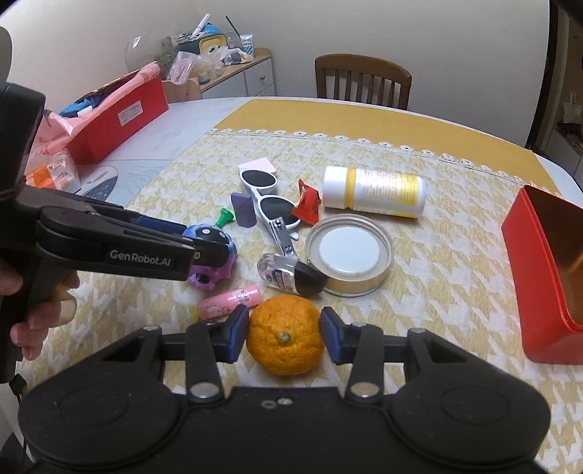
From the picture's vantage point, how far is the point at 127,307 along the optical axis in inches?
8.96

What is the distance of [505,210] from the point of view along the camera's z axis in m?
0.273

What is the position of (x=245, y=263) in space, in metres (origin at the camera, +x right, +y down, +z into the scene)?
(-0.037, 0.014, 0.254)

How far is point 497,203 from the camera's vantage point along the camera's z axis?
0.927 ft

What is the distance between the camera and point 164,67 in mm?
653

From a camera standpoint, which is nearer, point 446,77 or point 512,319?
point 512,319

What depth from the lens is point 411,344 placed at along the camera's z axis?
8.1cm

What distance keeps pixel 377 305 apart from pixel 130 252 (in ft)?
0.606

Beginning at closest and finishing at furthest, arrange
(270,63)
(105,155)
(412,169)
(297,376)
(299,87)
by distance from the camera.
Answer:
(297,376) < (412,169) < (105,155) < (270,63) < (299,87)

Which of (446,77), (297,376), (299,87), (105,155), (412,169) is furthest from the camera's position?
(299,87)

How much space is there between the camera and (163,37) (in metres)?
0.719

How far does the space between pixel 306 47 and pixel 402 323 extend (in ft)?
3.965

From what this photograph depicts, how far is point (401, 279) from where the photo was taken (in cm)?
22.6

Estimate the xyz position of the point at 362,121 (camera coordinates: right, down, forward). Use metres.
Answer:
(0.140, -0.232, 0.444)

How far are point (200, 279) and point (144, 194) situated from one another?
0.735 feet

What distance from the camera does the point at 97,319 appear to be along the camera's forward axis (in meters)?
0.219

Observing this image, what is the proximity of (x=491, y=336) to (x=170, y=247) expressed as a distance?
0.828 ft

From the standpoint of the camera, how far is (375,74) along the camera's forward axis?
87.1 cm

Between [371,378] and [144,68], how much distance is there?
30.32 inches

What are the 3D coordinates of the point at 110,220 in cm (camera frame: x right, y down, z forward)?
(-9.8, -1.6, 13.0)

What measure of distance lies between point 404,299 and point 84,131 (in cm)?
62.7

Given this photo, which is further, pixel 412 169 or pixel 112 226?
pixel 412 169

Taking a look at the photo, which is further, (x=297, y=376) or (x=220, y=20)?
(x=220, y=20)
